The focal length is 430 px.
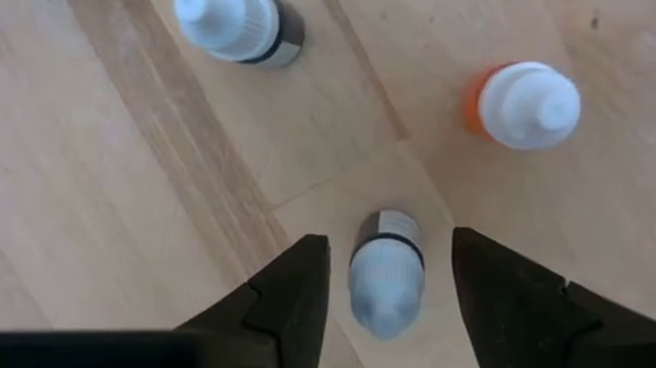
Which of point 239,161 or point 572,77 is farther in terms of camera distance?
point 239,161

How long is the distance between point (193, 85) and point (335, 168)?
0.049 meters

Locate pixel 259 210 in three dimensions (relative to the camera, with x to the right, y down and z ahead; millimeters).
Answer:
(-21, 8, 134)

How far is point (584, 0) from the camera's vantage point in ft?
0.342

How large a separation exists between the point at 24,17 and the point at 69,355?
0.448ft

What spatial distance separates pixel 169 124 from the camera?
0.132 meters

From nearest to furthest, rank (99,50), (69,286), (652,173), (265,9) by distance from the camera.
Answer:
(265,9) < (652,173) < (99,50) < (69,286)

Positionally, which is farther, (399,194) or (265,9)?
(399,194)

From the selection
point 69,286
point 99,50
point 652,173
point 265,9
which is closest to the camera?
point 265,9

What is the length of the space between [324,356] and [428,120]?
0.083 m

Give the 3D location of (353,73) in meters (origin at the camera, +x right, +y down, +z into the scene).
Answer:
(0.007, -0.031, 0.118)

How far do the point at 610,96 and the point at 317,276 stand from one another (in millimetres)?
90

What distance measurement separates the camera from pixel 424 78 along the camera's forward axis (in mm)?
116

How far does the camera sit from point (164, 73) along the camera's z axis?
128mm

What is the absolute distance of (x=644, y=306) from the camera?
119mm

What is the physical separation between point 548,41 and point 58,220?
0.162 m

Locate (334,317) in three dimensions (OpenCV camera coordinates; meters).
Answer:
(0.002, 0.042, 0.136)

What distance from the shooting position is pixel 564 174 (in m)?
0.114

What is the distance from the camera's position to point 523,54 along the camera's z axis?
4.29 inches

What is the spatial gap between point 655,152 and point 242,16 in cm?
11.0

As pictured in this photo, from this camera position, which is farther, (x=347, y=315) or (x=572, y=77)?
(x=347, y=315)

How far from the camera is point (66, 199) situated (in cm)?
14.6

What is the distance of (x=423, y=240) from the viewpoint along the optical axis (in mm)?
124
